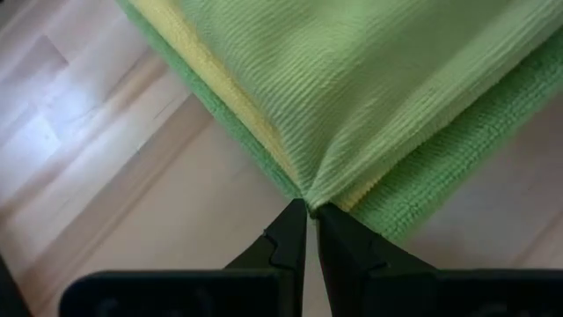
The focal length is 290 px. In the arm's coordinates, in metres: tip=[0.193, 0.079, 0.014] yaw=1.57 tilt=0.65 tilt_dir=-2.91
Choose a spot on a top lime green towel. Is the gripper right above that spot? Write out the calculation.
Top lime green towel: at (310, 191)
Spot straight below the gripper: (314, 215)
Gap right in the picture: about 0.001 m
Gap up in the picture: about 0.006 m
Picture right, in the arm's axes = (cos(yaw), sin(yaw)) = (cos(1.57), sin(1.57)) = (0.001, 1.000)
Picture up, in the arm's axes = (-sin(yaw), cos(yaw)) = (-1.000, 0.001)
Move = gap right * picture right + gap up * picture up = 0.001 * (0.001, 1.000) + 0.006 * (-1.000, 0.001) = (-0.006, 0.001) m
New position = tip + move = (0.193, 0.079) + (-0.006, 0.001) = (0.187, 0.080) m
Distance to move = sqrt((-0.006)^2 + 0.001^2) = 0.006 m
Lined up (within 0.02 m)? 0.006 < 0.02, so yes
